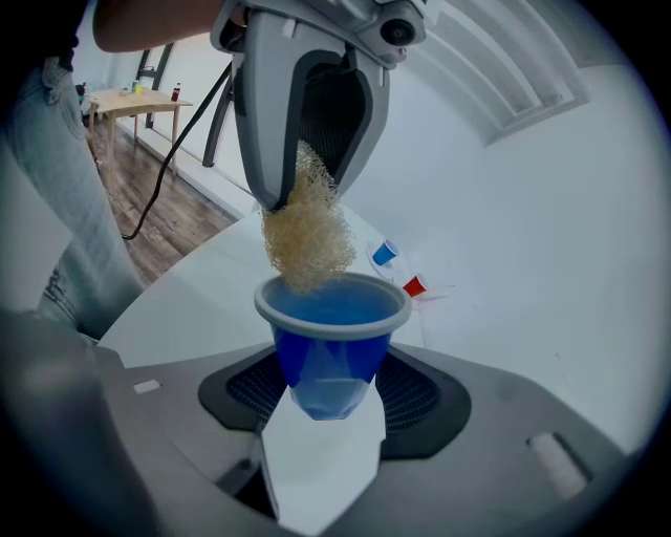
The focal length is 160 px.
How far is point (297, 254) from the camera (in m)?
0.076
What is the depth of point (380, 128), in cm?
8.8
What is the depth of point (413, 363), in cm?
6.8
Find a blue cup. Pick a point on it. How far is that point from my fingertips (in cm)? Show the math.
Where the fingertips would meet: pixel (323, 337), depth ≈ 10.7 cm
Blue cup: pixel (388, 251), depth ≈ 50.9 cm
Forward = object depth - fingertip depth = 50.9 - 10.7 = 40.2 cm
Right of the fingertips ≈ 19.0 cm
Down from the fingertips ≈ -9.4 cm
Straight-line distance = sqrt(forward^2 + right^2 + down^2) = sqrt(40.2^2 + 19.0^2 + (-9.4)^2) = 45.4 cm
